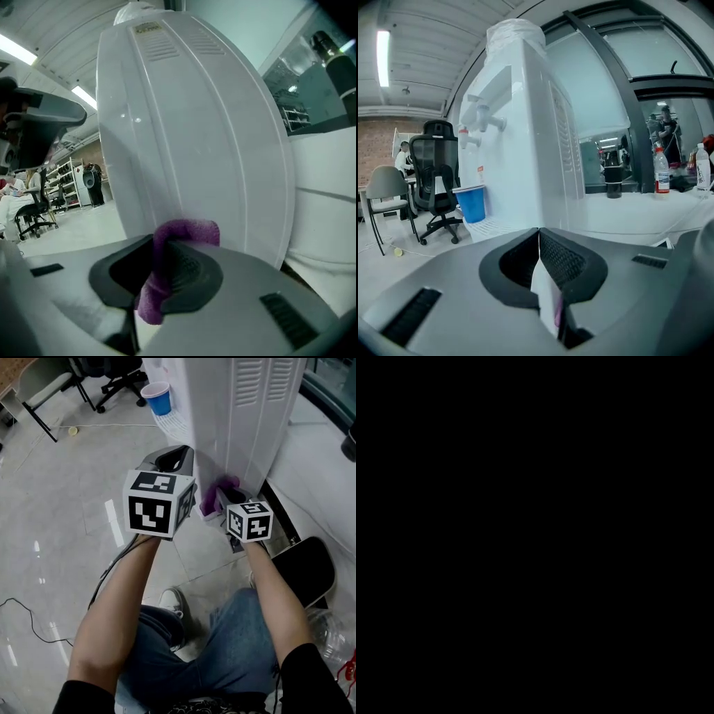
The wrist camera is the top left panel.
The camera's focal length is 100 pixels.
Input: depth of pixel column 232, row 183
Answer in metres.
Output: About 0.121 m from the camera.
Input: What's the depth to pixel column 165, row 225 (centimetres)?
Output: About 9.7 cm.
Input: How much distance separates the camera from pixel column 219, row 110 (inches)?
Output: The depth is 4.6 in.
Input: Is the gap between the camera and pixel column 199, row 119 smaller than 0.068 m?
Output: No
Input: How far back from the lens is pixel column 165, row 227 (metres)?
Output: I'd estimate 0.095 m.
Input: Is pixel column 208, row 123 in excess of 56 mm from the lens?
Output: Yes
